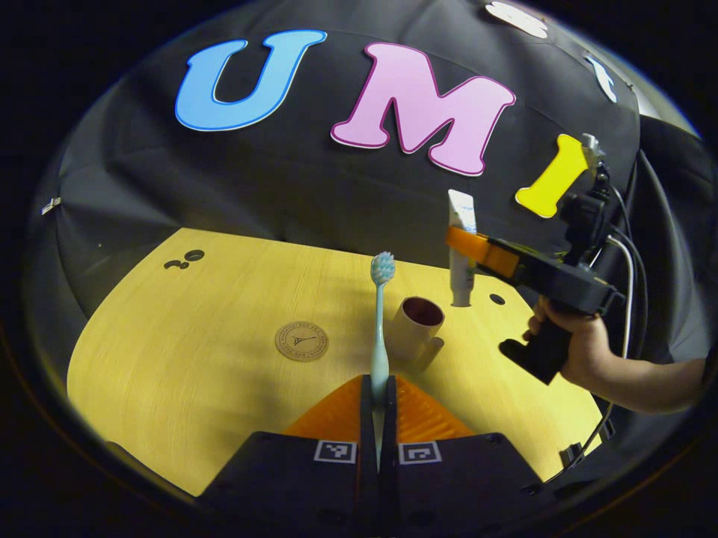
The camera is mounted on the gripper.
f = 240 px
The camera is separated from the wooden desktop at pixel (188, 359) by 27.7 centimeters.
Seen from the camera, the round brown coaster at pixel (301, 341) lies at a depth of 37.7 centimeters.
The beige cup at pixel (416, 325) and the wooden desktop at pixel (188, 359) are 35.8 centimeters apart.
Relative to the camera, the beige cup at pixel (416, 325) sits at a depth of 32.1 centimeters.
Taking depth into account, the round brown coaster at pixel (301, 341) and the spot at pixel (237, 331) are 11.4 centimeters apart.
